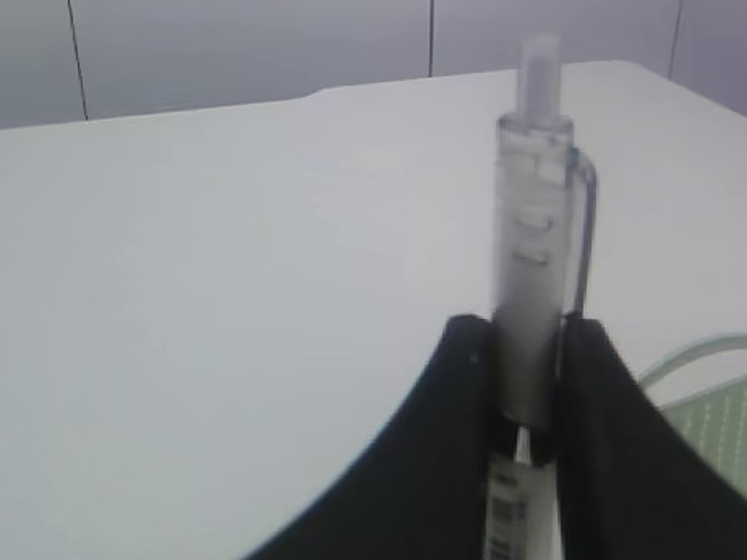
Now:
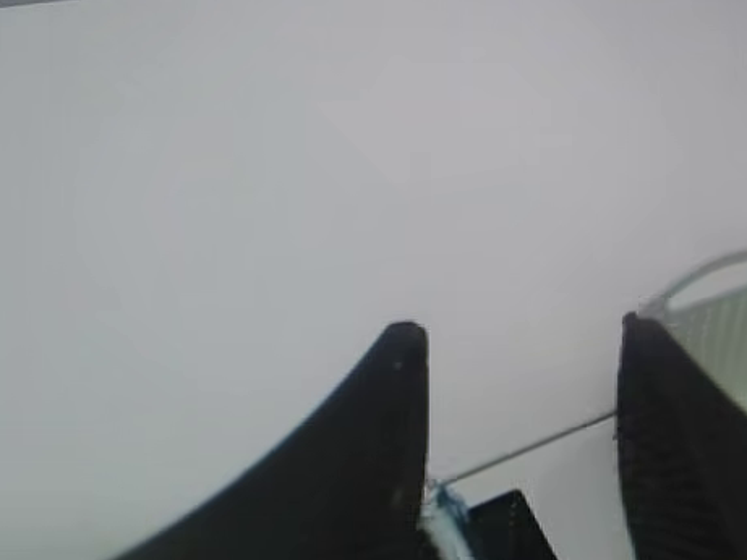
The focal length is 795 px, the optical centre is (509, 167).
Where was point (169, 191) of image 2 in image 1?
[64, 314]
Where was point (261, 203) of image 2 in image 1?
[171, 324]
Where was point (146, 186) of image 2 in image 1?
[38, 309]
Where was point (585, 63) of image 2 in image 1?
hidden
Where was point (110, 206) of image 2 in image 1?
out of view
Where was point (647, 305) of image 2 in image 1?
hidden
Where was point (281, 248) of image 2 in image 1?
[188, 372]
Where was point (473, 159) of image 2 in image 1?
[418, 273]
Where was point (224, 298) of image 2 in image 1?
[111, 431]
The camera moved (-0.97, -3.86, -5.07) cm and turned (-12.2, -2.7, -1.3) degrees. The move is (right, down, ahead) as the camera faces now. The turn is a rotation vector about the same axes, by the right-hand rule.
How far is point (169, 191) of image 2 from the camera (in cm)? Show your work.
Same point in image 1: (64, 314)
Lens distortion: small
With the camera's turn undone = (64, 314) rotated by (12.2, 2.7, 1.3) degrees = (117, 132)
Parallax in y = 132 - 191 = -59 px
Pixels from centre = 132 - 167 = -35 px
Depth = (focal length * move down - pixels from centre * move ahead) / parallax = (795 * (-3.86) - (-35) * (-5.07)) / (-59) = (-3068.7 - 177.45) / (-59) = -3246.15 / (-59) = 55.0 cm
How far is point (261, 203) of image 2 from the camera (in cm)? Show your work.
Same point in image 1: (171, 324)
Lens distortion: small
With the camera's turn undone = (171, 324) rotated by (12.2, 2.7, 1.3) degrees = (219, 144)
Parallax in y = 144 - 203 = -59 px
Pixels from centre = 144 - 167 = -23 px
Depth = (focal length * move down - pixels from centre * move ahead) / parallax = (795 * (-3.86) - (-23) * (-5.07)) / (-59) = (-3068.7 - 116.61) / (-59) = -3185.31 / (-59) = 54.0 cm
